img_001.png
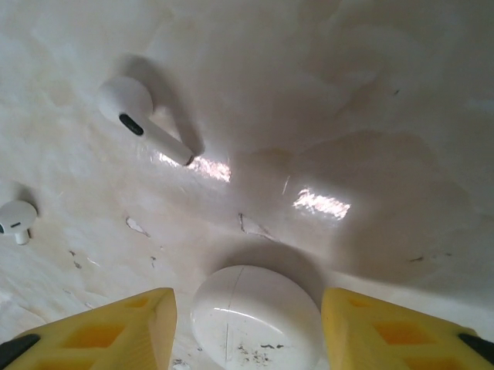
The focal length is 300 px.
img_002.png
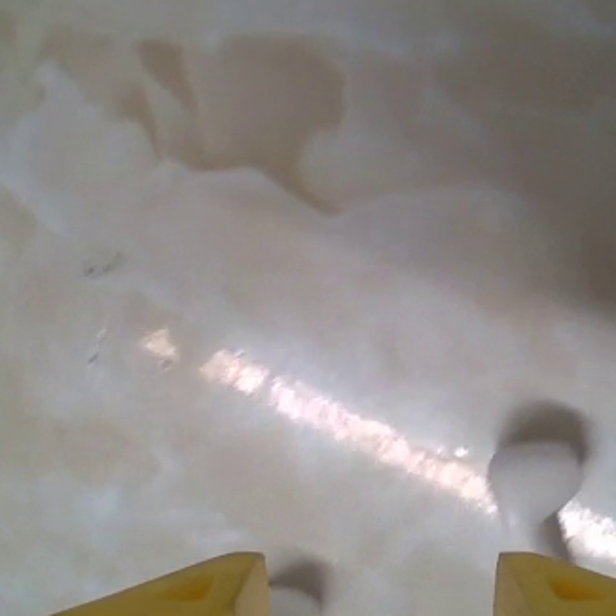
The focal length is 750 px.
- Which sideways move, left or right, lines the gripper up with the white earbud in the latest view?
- Right
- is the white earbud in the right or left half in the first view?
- Left
